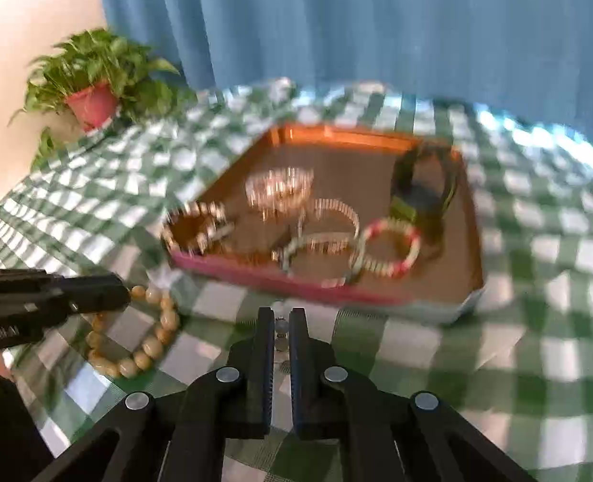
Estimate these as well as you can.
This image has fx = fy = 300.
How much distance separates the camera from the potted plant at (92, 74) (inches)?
~15.7 inches
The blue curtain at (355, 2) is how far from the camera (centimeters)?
~40.4 centimeters
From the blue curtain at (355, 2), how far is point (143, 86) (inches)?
~20.4 inches
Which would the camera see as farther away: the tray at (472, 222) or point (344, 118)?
Point (344, 118)
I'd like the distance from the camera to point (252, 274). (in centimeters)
~19.1 centimeters
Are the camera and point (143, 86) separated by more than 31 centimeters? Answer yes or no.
Yes
